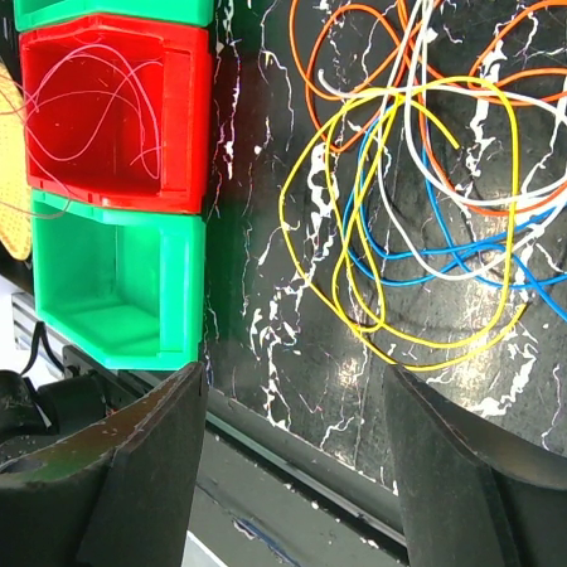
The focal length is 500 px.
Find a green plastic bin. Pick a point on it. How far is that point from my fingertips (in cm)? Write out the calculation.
Where the fingertips would meet: at (293, 372), depth ≈ 14.9 cm
Green plastic bin: at (120, 274), depth ≈ 49.4 cm
Ahead = object depth − fingertip depth = 49.4 − 14.9 = 34.5 cm
Right of the fingertips ≈ -17.8 cm
Down from the fingertips ≈ -5.3 cm
Distance = √(ahead² + right² + down²) = √(34.5² + (-17.8)² + (-5.3)²) = 39.2 cm
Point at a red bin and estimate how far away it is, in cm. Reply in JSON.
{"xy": [116, 87], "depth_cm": 43.8}
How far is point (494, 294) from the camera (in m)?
0.241
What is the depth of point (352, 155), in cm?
28.6
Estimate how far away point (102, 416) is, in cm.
54.1
